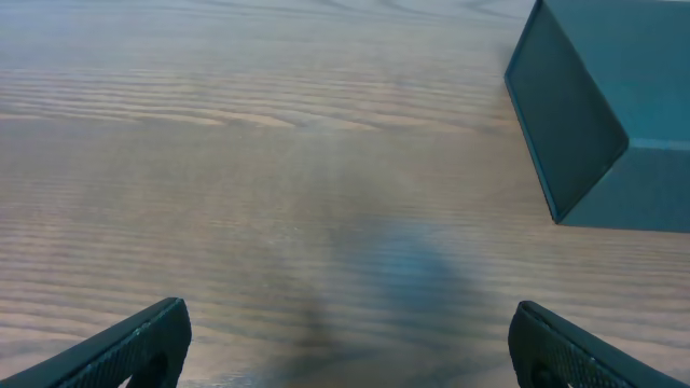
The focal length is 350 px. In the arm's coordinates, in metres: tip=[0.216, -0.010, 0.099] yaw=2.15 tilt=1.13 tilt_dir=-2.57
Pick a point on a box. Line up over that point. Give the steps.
Box: pixel (597, 74)
Going straight down, the gripper lands: below the picture
Error right in the picture ≈ 0.160 m
Error up in the picture ≈ 0.166 m
Picture right, in the arm's axes = (cos(yaw), sin(yaw)) = (cos(2.15), sin(2.15)) = (-0.547, 0.837)
Picture up, in the arm's axes = (-sin(yaw), cos(yaw)) = (-0.837, -0.547)
Move = error right * picture right + error up * picture up = 0.160 * (-0.547, 0.837) + 0.166 * (-0.837, -0.547) = (-0.226, 0.043) m
Target = tip + move = (0.216, -0.010) + (-0.226, 0.043) = (-0.010, 0.033) m
Length of the move = sqrt((-0.226)^2 + 0.043^2) = 0.230 m
Already lined up (within 0.02 m)? 0.230 >= 0.02, so no
